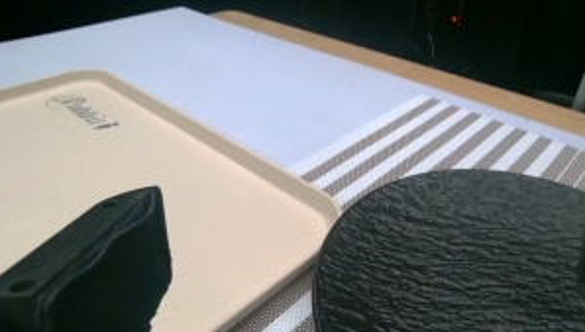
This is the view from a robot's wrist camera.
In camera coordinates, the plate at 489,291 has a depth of 8.5 in.
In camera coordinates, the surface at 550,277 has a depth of 8.6 in.
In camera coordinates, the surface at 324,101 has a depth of 17.1 in.
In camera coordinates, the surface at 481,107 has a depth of 16.4 in.
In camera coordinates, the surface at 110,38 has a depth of 24.2 in.
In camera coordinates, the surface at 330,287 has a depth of 8.2 in.
